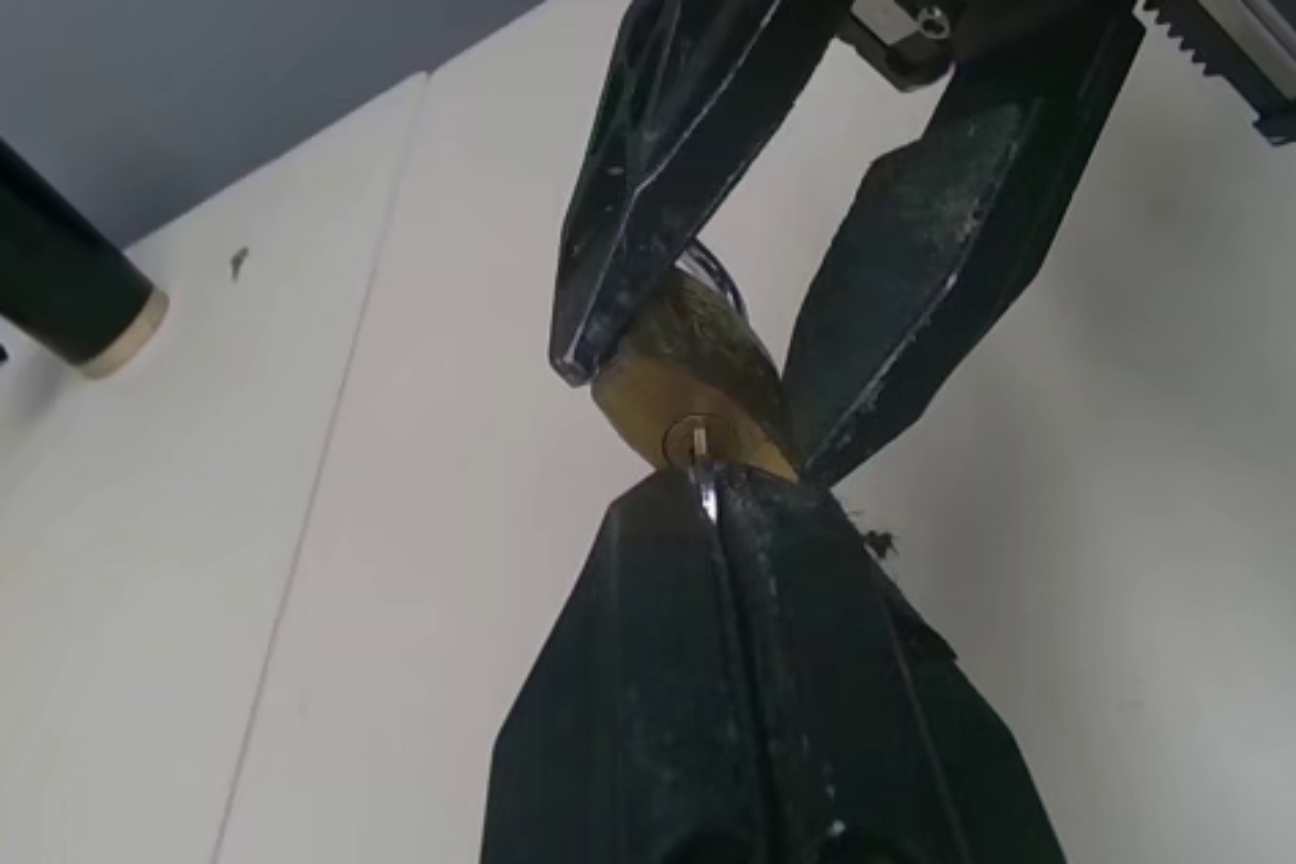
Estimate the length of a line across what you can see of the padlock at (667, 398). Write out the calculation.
Actual size ≈ 1.8 cm
Edges: (613, 426), (765, 350)
Size in pixels = √((765 − 613)² + (426 − 350)²) = 170 px
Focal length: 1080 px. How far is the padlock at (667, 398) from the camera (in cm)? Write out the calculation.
Depth = focal length × actual size / size in pixels = 1080 × 1.8 / 170 = 11.4 cm
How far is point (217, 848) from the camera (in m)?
0.310
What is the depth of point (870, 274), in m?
0.122
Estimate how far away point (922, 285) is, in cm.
11.3
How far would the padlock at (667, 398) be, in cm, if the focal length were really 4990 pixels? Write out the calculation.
Depth = focal length × actual size / size in pixels = 4990 × 1.8 / 170 = 52.8 cm
